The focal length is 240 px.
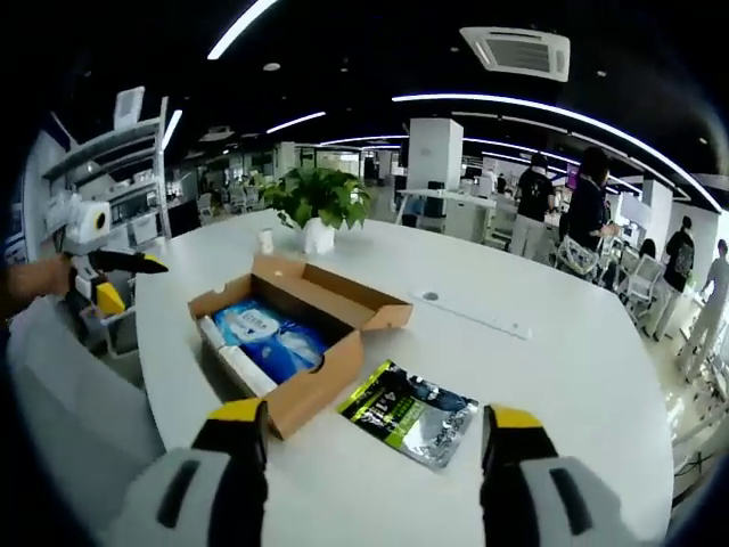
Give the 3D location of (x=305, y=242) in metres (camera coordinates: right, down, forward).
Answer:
(-0.233, -0.172, 0.780)

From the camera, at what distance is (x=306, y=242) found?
0.777 m

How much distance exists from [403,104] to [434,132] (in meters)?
1.054

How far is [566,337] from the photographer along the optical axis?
412 mm

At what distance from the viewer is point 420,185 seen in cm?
525.4

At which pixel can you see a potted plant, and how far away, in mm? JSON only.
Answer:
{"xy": [319, 199], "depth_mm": 690}

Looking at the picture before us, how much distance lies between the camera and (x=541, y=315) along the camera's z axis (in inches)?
19.51

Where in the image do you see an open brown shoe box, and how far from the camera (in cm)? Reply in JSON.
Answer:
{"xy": [300, 393], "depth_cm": 23.8}

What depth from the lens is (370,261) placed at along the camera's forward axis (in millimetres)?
745

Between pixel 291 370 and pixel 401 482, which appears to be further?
pixel 291 370

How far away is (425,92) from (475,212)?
2.390 m

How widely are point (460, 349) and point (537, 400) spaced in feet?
0.548

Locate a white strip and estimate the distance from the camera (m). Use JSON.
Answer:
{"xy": [473, 318], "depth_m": 0.484}

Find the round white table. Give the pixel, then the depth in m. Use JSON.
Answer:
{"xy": [570, 376], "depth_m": 0.313}

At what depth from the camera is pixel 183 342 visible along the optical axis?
363 millimetres

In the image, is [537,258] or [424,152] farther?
[424,152]

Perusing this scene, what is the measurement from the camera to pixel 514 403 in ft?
0.933

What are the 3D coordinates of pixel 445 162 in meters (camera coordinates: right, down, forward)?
(1.633, -2.988, 4.749)

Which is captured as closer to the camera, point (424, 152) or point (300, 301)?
point (300, 301)

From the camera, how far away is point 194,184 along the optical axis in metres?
4.399

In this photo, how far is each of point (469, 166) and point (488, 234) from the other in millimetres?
3861
